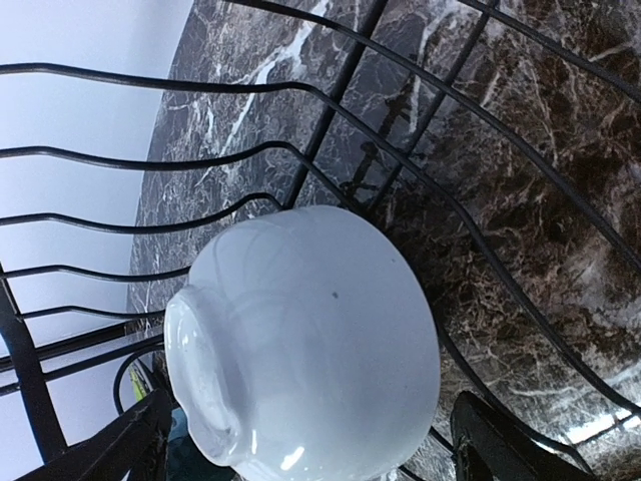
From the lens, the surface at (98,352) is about 29.5 in away.
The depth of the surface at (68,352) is 27.2 in.
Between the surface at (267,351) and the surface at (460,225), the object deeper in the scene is the surface at (460,225).
